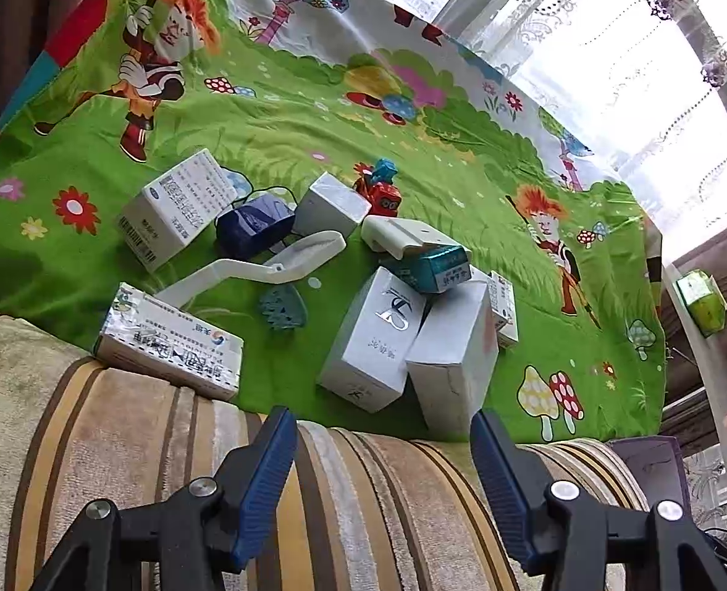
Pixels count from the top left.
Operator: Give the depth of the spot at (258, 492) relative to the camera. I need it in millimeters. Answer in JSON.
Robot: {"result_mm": 78}
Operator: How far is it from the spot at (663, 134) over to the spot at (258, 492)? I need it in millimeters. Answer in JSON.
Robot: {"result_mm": 1003}
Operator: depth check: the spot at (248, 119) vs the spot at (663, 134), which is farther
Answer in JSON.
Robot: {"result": "spot at (663, 134)"}
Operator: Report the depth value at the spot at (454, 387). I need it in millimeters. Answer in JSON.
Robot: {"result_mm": 210}
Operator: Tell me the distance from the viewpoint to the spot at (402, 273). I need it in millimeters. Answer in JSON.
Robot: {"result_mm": 264}
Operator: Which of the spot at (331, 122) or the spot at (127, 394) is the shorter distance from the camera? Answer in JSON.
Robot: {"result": "spot at (127, 394)"}
